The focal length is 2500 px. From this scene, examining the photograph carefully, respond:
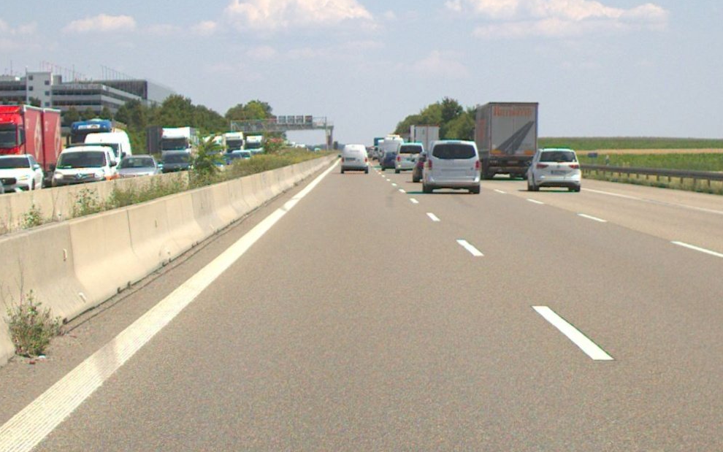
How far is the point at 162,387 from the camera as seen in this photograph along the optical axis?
15790 mm

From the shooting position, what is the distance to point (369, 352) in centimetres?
1876

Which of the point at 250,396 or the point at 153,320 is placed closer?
the point at 250,396

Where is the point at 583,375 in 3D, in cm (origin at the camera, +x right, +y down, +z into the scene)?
(149, 100, 1678)

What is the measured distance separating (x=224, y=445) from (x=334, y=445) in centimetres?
58

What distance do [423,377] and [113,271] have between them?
8720 mm

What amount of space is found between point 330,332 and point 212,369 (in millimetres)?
3358

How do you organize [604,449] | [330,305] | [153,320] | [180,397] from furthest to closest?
[330,305] → [153,320] → [180,397] → [604,449]

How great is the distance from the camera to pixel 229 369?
17.1m

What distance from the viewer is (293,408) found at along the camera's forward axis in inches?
575

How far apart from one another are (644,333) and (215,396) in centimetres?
632

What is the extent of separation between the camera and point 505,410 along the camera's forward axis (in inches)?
572

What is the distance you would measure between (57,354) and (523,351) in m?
3.48

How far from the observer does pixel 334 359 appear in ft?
58.8

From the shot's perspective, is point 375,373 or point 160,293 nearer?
point 375,373

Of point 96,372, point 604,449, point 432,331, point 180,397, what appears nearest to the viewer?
point 604,449

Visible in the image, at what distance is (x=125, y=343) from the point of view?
19138 mm

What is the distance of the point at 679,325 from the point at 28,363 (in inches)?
266

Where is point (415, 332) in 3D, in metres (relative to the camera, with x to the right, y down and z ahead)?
(0.44, 0.86, 20.46)

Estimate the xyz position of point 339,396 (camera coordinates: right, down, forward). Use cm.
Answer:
(-14, 104, 1543)

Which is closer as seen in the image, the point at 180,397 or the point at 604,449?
the point at 604,449

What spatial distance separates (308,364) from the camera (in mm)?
17757

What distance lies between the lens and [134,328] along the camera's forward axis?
826 inches
